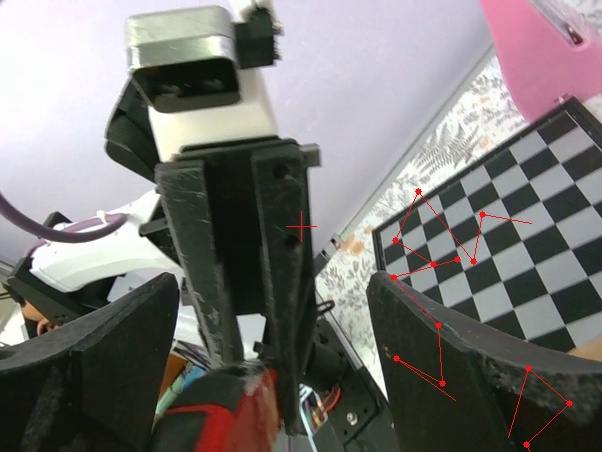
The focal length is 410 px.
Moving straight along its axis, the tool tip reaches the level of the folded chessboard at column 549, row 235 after 18cm.
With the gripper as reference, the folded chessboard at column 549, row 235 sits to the right.
